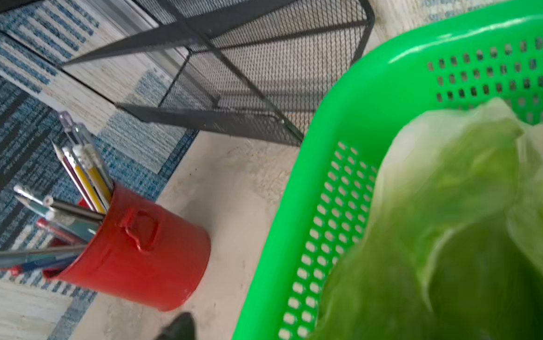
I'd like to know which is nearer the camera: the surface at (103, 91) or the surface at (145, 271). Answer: the surface at (145, 271)
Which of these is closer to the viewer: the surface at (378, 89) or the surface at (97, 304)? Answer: the surface at (378, 89)
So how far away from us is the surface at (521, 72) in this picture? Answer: around 16.2 centimetres
